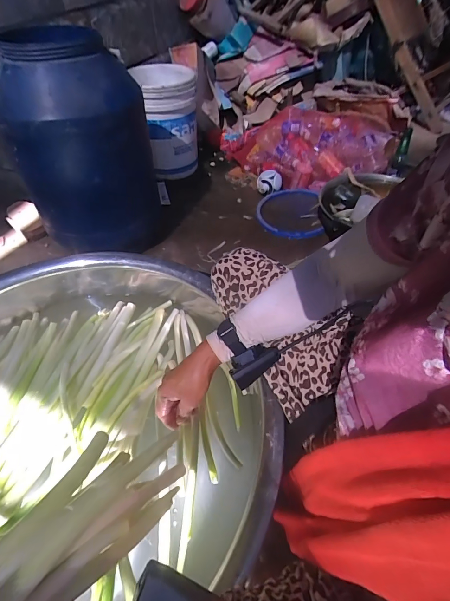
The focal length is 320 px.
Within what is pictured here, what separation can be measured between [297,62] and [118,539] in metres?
1.938

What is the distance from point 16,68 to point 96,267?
45.0 centimetres

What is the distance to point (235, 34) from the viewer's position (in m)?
1.591

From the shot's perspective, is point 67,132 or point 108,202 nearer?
point 67,132

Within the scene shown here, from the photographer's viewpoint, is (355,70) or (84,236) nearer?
(84,236)

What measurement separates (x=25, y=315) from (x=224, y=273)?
586 millimetres

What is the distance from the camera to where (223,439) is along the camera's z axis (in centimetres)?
56.5

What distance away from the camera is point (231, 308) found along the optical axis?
54.1 cm

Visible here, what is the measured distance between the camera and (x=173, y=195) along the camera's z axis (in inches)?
53.15

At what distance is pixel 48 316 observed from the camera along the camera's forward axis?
2.659 ft

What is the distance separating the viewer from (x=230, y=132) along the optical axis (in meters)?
1.692

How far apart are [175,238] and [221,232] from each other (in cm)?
17.4

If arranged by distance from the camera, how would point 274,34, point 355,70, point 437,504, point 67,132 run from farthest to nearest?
point 355,70, point 274,34, point 67,132, point 437,504

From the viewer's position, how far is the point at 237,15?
155.5cm

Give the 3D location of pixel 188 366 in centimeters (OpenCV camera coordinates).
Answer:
(-5.4, 9.6, 47.3)

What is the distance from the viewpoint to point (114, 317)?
2.522 feet

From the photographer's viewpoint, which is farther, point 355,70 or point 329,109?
point 355,70

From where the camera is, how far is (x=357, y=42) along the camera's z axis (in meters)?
1.728

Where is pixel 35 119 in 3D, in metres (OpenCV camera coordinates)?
(-0.429, -0.409, 0.734)

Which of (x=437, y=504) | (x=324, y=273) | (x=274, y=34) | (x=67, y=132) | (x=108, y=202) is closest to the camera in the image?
(x=437, y=504)

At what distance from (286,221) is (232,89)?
34.56 inches

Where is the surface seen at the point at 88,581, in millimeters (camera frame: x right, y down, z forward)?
(-107, 220, 254)

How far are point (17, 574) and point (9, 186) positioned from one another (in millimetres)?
1380
